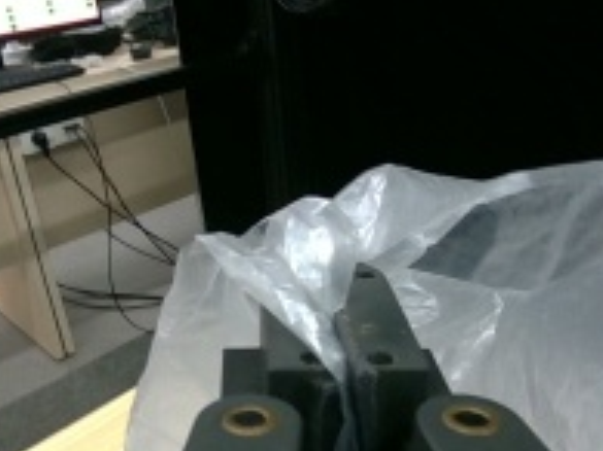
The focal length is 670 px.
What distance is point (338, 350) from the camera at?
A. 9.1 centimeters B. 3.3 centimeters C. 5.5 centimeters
A
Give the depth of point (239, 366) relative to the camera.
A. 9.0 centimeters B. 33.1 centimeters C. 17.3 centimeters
A
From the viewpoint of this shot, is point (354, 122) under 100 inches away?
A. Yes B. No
A
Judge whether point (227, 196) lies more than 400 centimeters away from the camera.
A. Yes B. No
B
